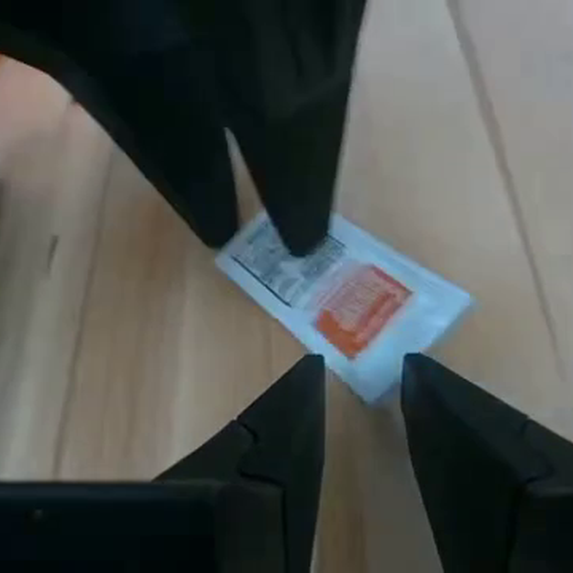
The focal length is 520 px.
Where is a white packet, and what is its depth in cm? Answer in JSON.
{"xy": [360, 303], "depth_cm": 11.9}
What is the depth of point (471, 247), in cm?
11.6
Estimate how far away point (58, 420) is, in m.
0.128
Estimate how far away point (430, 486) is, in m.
0.089
